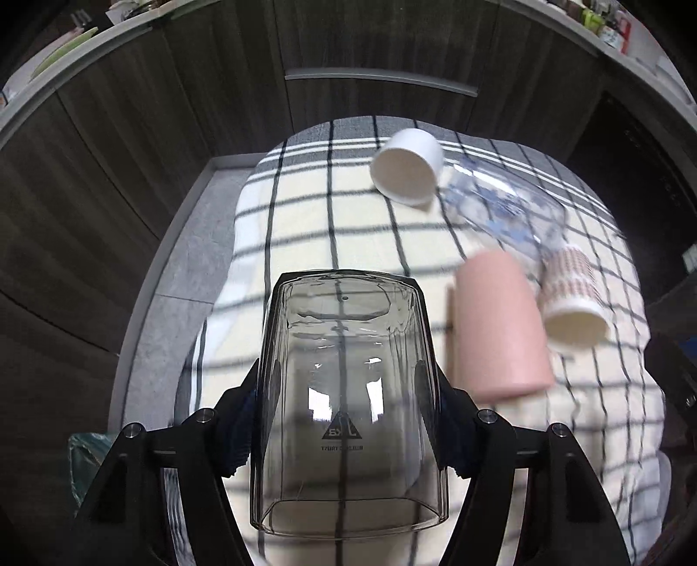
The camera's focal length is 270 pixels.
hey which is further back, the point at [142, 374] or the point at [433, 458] point at [142, 374]
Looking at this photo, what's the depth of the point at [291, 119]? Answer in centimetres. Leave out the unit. 76.1
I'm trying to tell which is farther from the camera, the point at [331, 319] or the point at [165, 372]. point at [165, 372]
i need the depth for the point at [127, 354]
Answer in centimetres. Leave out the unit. 62.3
